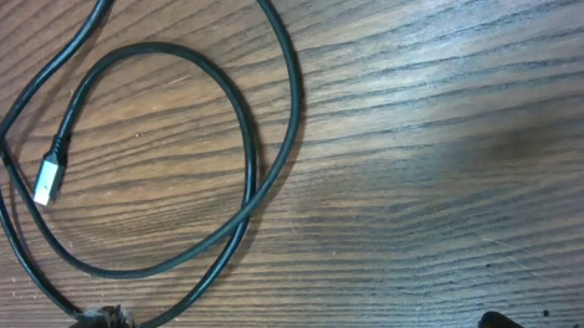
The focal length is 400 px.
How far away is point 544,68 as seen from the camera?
13.3cm

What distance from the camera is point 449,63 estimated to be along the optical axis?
14.4 cm

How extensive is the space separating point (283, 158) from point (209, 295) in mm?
87

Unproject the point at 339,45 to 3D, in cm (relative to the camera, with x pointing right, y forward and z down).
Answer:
(1.9, 15.9, -4.6)

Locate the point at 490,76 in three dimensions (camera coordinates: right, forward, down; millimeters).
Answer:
(70, 140, -31)

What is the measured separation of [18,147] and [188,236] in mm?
125

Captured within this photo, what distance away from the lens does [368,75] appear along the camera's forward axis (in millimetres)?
156

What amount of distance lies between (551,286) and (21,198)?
0.923 feet

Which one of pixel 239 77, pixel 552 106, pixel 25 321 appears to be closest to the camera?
pixel 552 106

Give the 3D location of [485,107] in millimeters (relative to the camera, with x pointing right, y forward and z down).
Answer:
(69, 141, -20)

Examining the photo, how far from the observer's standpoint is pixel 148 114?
0.659ft

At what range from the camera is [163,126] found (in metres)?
0.198

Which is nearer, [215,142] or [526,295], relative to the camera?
[526,295]

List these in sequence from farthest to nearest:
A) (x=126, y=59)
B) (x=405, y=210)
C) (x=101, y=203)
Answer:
1. (x=101, y=203)
2. (x=126, y=59)
3. (x=405, y=210)

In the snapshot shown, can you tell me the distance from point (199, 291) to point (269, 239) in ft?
0.125

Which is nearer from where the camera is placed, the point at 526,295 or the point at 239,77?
the point at 526,295

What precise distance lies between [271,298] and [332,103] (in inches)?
3.76

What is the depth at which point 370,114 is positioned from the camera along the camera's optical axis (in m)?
0.158

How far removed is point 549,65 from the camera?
13.2 centimetres

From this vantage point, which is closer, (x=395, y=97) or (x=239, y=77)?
(x=395, y=97)

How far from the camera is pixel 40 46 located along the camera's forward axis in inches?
8.74

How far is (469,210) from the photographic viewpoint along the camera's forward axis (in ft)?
0.487
